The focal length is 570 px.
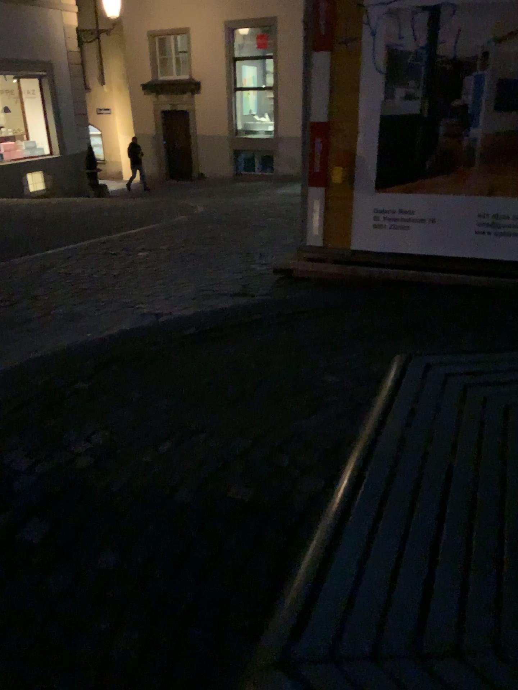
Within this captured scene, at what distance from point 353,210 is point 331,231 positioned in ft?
1.09

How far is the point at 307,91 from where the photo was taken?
452 cm

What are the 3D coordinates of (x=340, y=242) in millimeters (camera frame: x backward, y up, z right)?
(-4895, 821, 710)

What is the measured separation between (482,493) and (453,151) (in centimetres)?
348

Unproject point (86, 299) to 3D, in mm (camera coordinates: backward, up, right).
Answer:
(-4719, 319, -1430)

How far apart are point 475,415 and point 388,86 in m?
3.31

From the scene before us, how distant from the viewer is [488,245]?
4383 mm

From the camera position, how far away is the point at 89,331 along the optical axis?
402 centimetres

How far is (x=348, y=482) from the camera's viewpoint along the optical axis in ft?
4.81

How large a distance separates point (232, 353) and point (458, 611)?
233 centimetres

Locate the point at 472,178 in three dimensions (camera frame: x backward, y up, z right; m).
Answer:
(-4.28, 1.21, 1.62)

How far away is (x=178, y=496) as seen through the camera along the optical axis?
6.71 feet

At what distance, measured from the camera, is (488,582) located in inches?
46.7

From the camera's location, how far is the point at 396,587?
1194 millimetres

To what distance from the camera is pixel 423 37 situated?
410cm

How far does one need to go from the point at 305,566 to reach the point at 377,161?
12.8 ft

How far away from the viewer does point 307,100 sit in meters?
4.54
